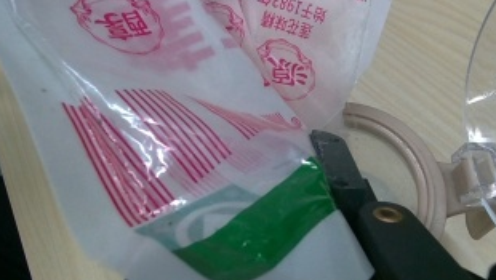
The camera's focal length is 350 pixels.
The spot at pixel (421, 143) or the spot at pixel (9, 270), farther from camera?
The spot at pixel (9, 270)
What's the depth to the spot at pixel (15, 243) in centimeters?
Approx. 34.7 cm
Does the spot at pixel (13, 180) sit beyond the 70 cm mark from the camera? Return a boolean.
False
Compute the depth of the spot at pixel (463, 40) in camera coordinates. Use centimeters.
Approx. 24.8 cm
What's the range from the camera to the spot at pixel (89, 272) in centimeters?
Approx. 24.0 cm
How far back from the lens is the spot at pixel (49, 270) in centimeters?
Approx. 24.8 cm
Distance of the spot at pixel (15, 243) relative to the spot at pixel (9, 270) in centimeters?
Approx. 2.3 cm
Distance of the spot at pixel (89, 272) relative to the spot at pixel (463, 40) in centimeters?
Approx. 31.4 cm
